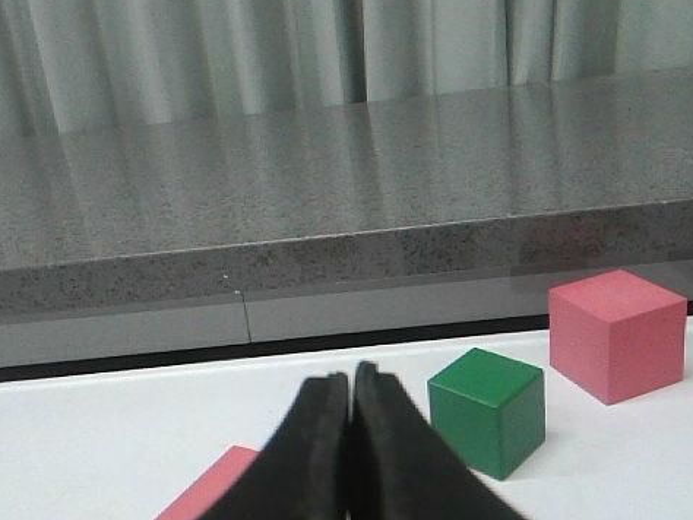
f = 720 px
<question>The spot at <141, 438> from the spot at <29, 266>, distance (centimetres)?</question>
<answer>Roughly 16.3cm in a straight line.</answer>
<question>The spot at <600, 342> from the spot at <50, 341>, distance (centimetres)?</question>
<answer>Roughly 41.0cm in a straight line.</answer>
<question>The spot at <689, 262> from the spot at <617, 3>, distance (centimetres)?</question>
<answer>Roughly 73.4cm in a straight line.</answer>
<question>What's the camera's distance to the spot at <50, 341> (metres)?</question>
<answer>Around 0.570m.</answer>
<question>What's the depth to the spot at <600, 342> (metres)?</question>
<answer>It's about 0.448m away.</answer>
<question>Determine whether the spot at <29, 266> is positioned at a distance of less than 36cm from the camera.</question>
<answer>nope</answer>
